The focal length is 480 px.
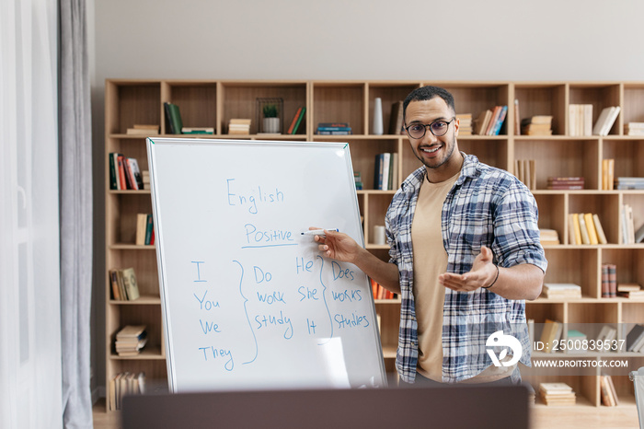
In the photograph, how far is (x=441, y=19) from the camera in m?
3.56

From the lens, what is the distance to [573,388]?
11.8ft

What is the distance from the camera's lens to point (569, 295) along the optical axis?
134 inches

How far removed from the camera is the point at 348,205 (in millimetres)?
1757

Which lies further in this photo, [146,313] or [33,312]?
[146,313]

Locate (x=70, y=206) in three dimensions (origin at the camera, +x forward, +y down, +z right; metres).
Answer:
(2.71, -0.04, -1.41)

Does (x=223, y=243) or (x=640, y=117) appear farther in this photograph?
(x=640, y=117)

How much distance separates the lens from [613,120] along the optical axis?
11.1ft

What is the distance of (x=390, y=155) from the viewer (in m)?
3.40

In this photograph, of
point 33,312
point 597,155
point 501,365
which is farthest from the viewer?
point 597,155

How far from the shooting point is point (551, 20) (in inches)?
141

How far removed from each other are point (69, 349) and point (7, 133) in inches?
49.9

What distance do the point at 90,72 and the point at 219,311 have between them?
2.77m

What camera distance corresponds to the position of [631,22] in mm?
3566

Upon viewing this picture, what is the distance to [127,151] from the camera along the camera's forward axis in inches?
141

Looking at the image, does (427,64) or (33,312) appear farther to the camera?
(427,64)

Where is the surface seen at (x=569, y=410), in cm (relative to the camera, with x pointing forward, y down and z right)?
(340, 138, 175)

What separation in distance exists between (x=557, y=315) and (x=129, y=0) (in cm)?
386

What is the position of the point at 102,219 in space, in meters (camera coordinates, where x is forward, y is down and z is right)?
(3.57, 0.04, -1.62)

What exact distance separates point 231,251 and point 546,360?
301 centimetres

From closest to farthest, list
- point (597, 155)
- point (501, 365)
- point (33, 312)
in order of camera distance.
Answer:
point (501, 365)
point (33, 312)
point (597, 155)

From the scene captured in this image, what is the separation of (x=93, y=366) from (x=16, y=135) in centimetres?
202

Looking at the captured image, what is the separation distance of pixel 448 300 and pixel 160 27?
10.0 ft
